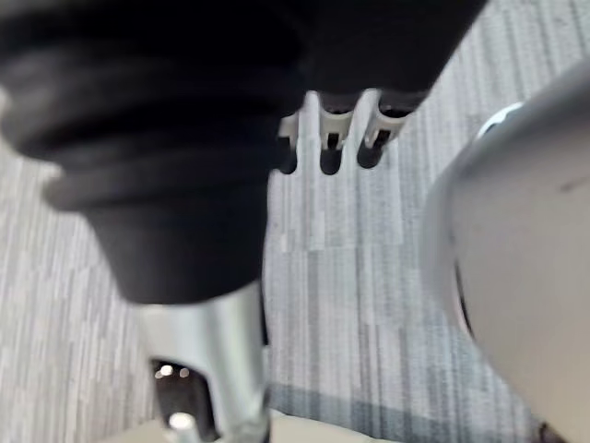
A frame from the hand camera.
Operator: Let me know the depth of the surface at (584, 198). Tell me briefly.
Robot: 0.10 m or so.
Operator: Which one's nearer, the surface at (446, 402) or the surface at (538, 96)? Tell me briefly.
Robot: Looks like the surface at (538, 96).
Operator: Let me know the depth of the surface at (526, 180). Tell me briefly.
Robot: Maybe 0.12 m.
Operator: depth check: the surface at (63, 334) beyond the surface at (507, 216)?
Robot: yes
